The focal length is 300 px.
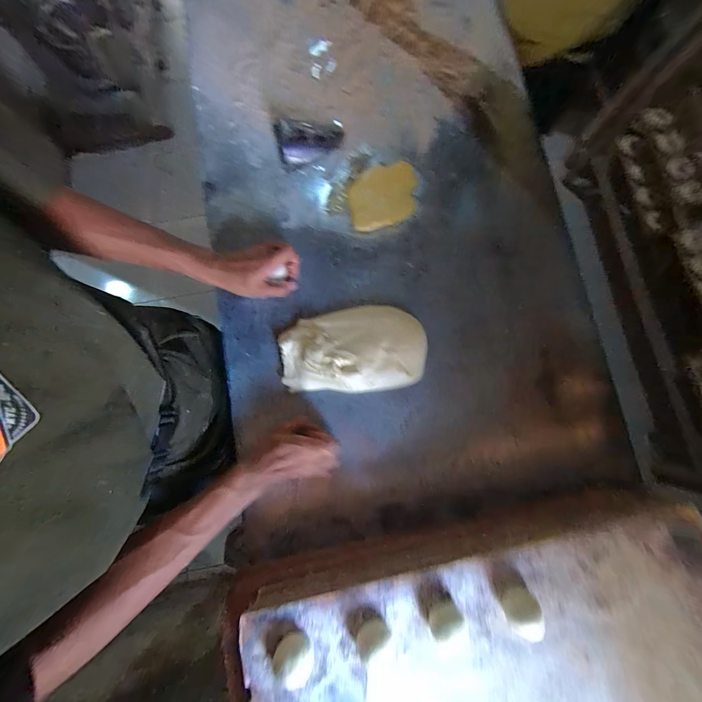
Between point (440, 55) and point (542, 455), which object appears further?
point (440, 55)

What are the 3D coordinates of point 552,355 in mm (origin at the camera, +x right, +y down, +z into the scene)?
(346, 8, 516)

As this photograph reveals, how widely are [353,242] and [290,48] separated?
17.48 inches

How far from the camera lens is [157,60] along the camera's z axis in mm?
1709

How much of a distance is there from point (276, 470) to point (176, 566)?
0.146 metres

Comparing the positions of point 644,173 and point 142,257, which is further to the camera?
point 644,173

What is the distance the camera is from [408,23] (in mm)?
614

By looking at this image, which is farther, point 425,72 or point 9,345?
point 425,72

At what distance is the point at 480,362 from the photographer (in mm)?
516

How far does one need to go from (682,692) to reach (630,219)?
1.600 m

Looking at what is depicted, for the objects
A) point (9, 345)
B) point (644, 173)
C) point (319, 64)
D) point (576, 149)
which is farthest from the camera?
point (576, 149)

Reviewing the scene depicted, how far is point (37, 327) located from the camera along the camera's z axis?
0.769 ft

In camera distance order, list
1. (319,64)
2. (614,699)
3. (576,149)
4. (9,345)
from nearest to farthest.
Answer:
(9,345) → (614,699) → (319,64) → (576,149)

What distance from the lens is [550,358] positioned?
515 millimetres

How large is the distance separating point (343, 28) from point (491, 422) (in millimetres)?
839

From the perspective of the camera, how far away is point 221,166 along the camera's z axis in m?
0.549

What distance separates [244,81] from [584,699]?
1108mm

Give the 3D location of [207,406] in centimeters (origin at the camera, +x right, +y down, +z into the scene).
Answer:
(-21.0, 8.1, 44.1)

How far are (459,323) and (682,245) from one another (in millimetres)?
1337

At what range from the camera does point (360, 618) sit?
35.5 centimetres

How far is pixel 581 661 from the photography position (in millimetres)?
360

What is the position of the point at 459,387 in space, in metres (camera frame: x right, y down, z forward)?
(0.185, 0.063, 0.513)

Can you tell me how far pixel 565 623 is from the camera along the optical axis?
36.6 centimetres
